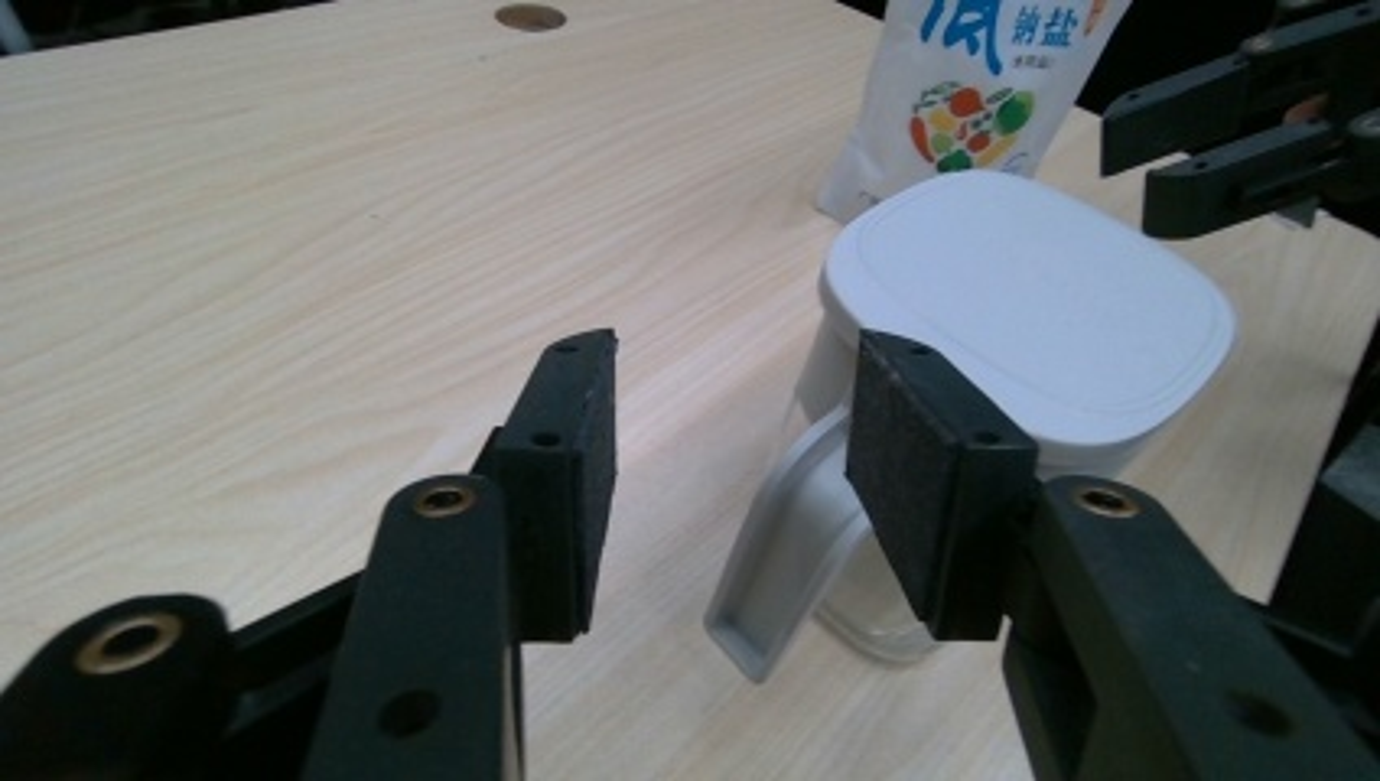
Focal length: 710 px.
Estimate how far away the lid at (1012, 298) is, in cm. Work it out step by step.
Physical size ≈ 7.4 cm
Opposite edges: (870, 211), (1184, 403)
Size in pixels = √((1184 − 870)² + (403 − 211)²) = 368 px
Depth = focal length × physical size ÷ size in pixels = 710 × 7.4 ÷ 368 = 14.3 cm
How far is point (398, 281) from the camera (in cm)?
29.5
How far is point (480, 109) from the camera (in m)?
0.399
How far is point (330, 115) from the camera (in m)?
0.376
